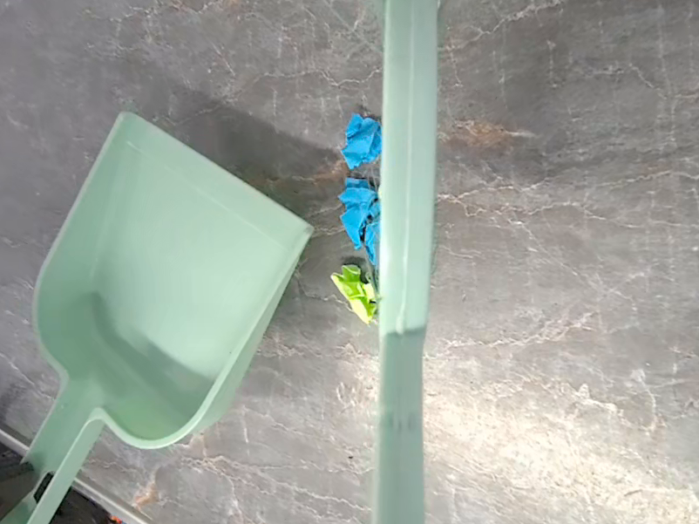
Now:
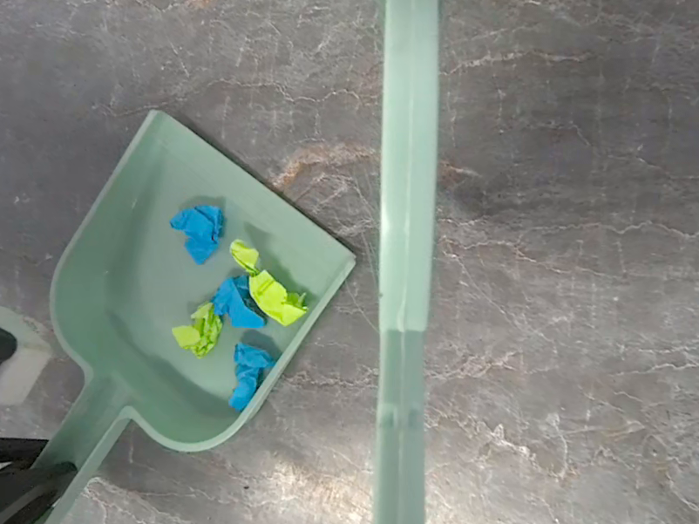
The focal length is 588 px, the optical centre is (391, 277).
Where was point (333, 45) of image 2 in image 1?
[369, 20]
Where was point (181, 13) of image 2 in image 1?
[217, 11]
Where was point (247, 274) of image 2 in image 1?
moved
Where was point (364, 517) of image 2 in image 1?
[462, 478]
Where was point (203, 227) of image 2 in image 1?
moved
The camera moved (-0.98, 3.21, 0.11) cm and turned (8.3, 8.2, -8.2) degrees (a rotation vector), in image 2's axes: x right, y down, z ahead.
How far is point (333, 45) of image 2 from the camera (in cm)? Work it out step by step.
Same point in image 1: (369, 20)
Lens distortion: small, but non-square pixels can throw off triangulation
Depth by eye ~ 30.6 cm
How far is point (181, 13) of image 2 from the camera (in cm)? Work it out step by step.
Same point in image 1: (217, 11)
Lens distortion: small, but non-square pixels can throw off triangulation
Depth by eye ~ 33.7 cm
